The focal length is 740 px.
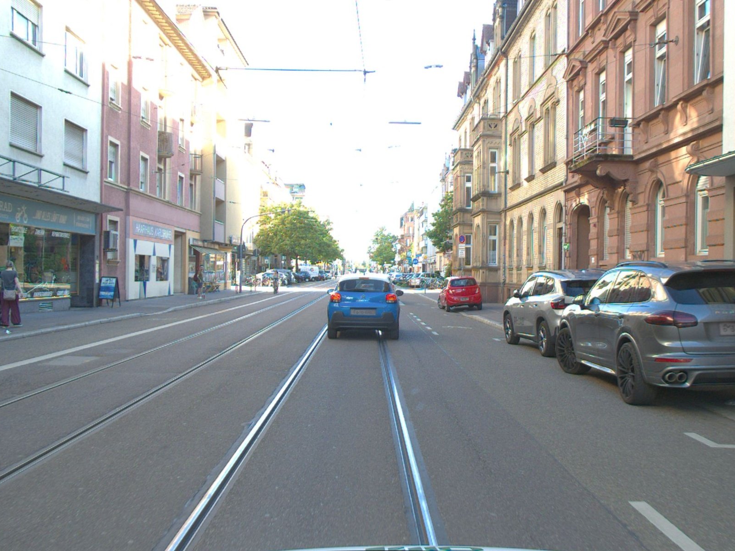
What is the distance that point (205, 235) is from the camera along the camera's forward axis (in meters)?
48.6

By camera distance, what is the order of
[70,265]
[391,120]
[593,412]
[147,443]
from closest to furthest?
1. [147,443]
2. [593,412]
3. [70,265]
4. [391,120]

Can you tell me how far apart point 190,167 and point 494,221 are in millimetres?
20406

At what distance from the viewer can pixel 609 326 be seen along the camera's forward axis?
986 centimetres

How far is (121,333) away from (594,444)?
47.6 ft

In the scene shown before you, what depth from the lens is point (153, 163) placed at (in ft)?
123

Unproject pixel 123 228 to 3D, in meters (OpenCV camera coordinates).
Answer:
(-10.97, -2.01, 33.69)

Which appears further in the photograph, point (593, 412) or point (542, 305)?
point (542, 305)

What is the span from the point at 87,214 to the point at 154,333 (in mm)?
12185

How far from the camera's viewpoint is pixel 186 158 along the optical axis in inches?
1750

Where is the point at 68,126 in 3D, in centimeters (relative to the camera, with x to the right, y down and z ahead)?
(-1095, -521, 2745)

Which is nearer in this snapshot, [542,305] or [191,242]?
[542,305]

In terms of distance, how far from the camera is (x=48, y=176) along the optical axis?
25.3 meters

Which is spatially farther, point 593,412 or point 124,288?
point 124,288

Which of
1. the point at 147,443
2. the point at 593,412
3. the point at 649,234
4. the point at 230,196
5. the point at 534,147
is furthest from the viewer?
the point at 230,196

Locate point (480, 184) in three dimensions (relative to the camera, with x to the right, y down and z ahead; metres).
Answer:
(6.06, -4.68, 39.65)

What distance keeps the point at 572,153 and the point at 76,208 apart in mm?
18104

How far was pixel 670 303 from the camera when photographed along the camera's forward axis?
28.0ft

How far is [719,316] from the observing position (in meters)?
8.25

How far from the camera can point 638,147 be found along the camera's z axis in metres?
19.1

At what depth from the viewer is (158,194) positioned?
40.4 meters

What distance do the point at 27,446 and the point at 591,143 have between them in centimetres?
2028

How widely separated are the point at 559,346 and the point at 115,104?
83.8ft
